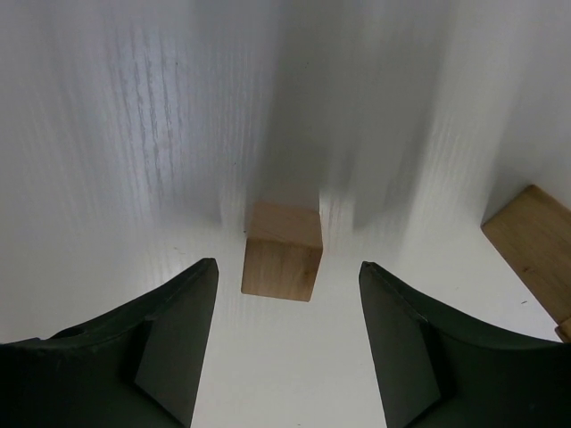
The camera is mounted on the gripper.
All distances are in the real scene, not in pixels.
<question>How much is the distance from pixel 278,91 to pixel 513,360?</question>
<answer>114 mm</answer>
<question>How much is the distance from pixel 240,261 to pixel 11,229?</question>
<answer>111 mm</answer>
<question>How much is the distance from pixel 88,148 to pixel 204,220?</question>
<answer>56 mm</answer>
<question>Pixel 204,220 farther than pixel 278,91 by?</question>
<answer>31 mm</answer>
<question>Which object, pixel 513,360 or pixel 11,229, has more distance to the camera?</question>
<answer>pixel 11,229</answer>
